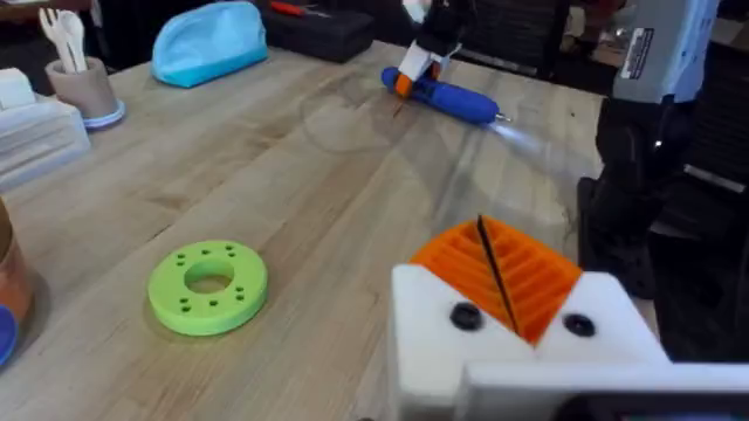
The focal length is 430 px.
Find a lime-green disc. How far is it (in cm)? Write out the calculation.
Pixel: (199, 315)
Endpoints: (148, 288), (266, 288)
Size in pixels = 266 - 148 = 118 px
Physical size ~ 8.7 cm
Distance = focal length * physical size / size in pixels = 430 * 8.7 / 118 = 31.7 cm
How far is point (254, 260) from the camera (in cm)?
35.7
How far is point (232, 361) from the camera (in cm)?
30.3
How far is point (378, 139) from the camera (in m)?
0.594
